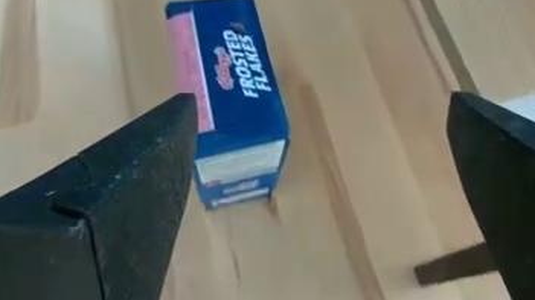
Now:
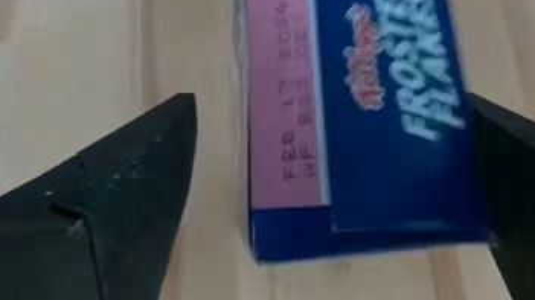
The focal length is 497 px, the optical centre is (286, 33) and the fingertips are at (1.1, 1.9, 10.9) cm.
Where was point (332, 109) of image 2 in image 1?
[211, 91]
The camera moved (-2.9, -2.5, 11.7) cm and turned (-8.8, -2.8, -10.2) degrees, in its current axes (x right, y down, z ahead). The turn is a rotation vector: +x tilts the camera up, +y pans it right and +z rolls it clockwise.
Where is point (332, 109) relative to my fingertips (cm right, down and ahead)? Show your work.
In image 1: (211, 91)
Lens distortion: small
Without the rotation = (211, 91) rotated by (8.8, 2.8, 10.2) degrees = (234, 3)
Shift in y = 3 - 109 = -106 px
Pixels from centre = 3 - 33 = -30 px
Depth = (focal length * move down - pixels from centre * move ahead) / shift = (497 * (-2.5) - (-30) * 11.7) / (-106) = (-1242.5 - (-351)) / (-106) = -891.5 / (-106) = 8.4 cm
Right of the camera = (x - centre x) * depth / focal length = (332 - 286) * 8.4 / 497 = 0.8 cm
Down from the camera = (y - centre y) * depth / focal length = (109 - 33) * 8.4 / 497 = 1.3 cm
From the fingertips = (right, down, depth) - fingertips = (0.8, 1.3, 8.4) - (1.1, 1.9, 10.9) = (-0.3, -0.6, -2.5) cm
Would the fingertips close on that exact spot? maybe
